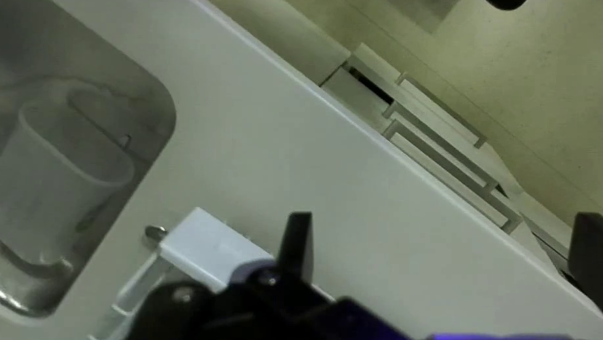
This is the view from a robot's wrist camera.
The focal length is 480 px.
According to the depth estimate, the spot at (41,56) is 0.75m from the camera.
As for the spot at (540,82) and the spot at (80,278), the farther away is the spot at (540,82).
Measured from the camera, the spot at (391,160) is 0.55m away.
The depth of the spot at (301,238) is 0.14m.
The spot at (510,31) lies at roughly 1.33m from the camera.
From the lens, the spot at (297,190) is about 0.59m away.
